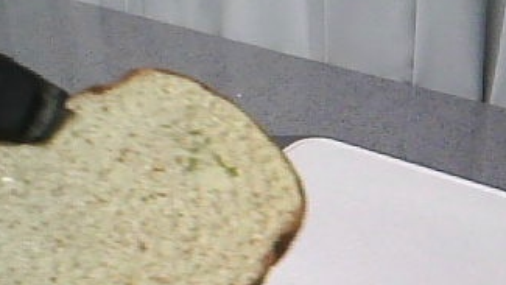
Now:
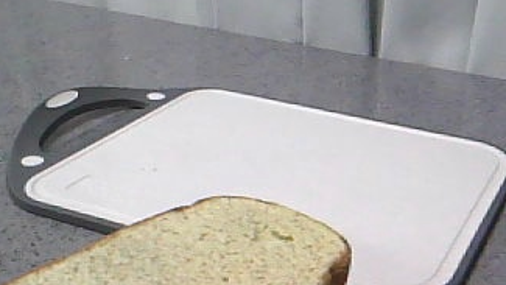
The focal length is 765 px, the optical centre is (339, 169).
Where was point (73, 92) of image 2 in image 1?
hidden
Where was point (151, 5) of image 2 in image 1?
[265, 34]
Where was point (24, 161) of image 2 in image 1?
hidden
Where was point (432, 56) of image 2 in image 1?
out of view
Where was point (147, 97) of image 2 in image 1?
hidden
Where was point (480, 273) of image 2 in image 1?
out of view
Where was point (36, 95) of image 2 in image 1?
hidden
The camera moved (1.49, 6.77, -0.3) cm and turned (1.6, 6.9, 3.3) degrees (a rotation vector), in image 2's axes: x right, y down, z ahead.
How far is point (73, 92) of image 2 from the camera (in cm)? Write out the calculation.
In image 1: hidden, so can't triangulate
Depth by eye ≈ 64.3 cm
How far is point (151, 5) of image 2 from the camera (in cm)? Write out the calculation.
In image 1: (265, 34)
Lens distortion: small
Without the rotation = (265, 34) rotated by (-1.6, -6.9, -3.3) degrees = (164, 61)
Parallax in y = 61 − 5 = 56 px
Pixels from centre = 61 − 169 = -108 px
Depth = (focal length × move down − pixels from centre × move ahead) ÷ parallax = (765 × 6.77 − (-108) × (-0.3)) ÷ 56 = (5179.05 − 32.4) ÷ 56 = 5146.65 ÷ 56 = 91.9 cm
